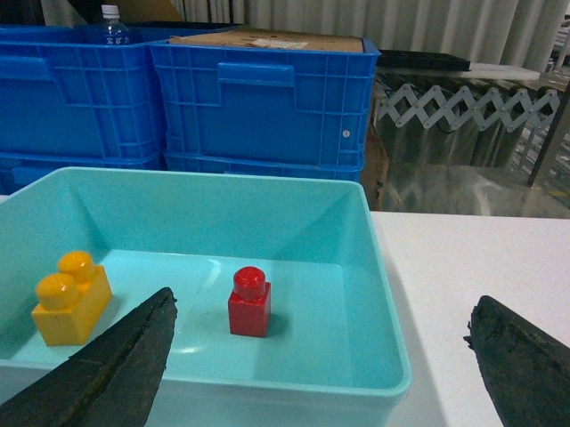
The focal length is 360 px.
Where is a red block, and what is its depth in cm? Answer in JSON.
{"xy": [250, 302], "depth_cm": 28.8}
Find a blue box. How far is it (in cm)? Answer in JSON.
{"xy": [382, 294], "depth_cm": 22.1}
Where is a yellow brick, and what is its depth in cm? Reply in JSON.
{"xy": [69, 297], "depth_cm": 27.5}
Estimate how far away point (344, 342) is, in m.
0.306
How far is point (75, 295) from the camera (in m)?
0.280
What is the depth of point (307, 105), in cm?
49.8
